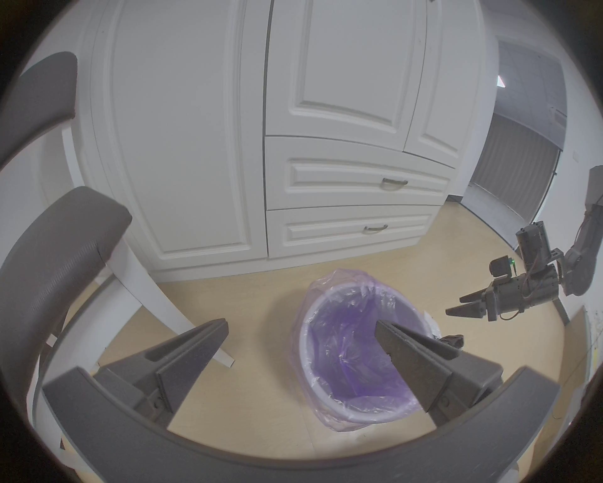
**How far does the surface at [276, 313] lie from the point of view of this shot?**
Roughly 18.8 inches.

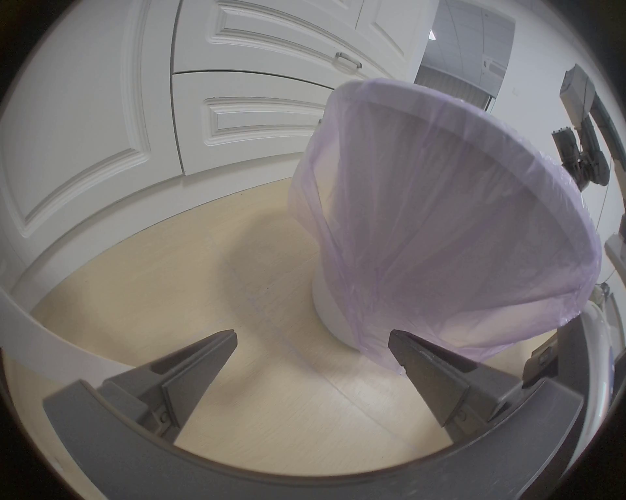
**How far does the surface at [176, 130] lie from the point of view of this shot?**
Roughly 7.6 inches.

